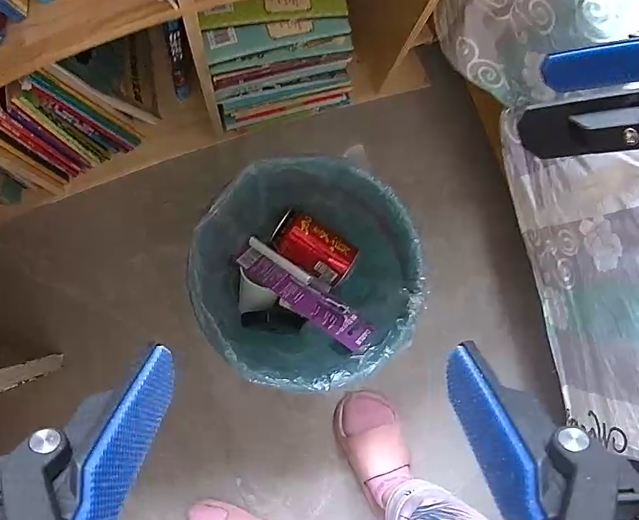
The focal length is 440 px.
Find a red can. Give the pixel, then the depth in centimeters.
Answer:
(314, 242), 57.8 centimeters

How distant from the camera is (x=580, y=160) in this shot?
0.449m

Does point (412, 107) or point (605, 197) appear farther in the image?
point (412, 107)

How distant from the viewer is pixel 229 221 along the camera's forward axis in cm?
49.0

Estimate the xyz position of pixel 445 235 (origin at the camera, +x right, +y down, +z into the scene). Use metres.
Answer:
(0.221, -0.042, 0.757)

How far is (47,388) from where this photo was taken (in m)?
0.632

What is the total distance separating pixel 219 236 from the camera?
488 millimetres

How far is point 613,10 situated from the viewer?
33.1cm

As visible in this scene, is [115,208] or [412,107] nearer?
[115,208]

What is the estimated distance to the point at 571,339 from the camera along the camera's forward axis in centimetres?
57.4

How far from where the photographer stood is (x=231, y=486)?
662mm

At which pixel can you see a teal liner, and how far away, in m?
(381, 233), 0.522 m

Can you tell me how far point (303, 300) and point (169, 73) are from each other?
472mm

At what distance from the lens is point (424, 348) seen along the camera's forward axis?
28.80 inches

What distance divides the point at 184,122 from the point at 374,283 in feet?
1.394

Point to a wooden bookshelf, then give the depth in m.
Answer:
(79, 24), 0.329 m

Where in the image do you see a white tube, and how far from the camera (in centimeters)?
(280, 262), 58.9 centimeters

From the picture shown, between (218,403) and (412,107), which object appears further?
(412,107)

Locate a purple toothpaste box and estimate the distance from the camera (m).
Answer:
(309, 298), 0.550 m

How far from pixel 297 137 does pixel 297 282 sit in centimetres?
29.1

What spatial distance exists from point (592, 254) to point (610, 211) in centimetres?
7.2

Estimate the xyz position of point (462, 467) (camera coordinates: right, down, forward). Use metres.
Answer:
(0.262, 0.381, 0.718)
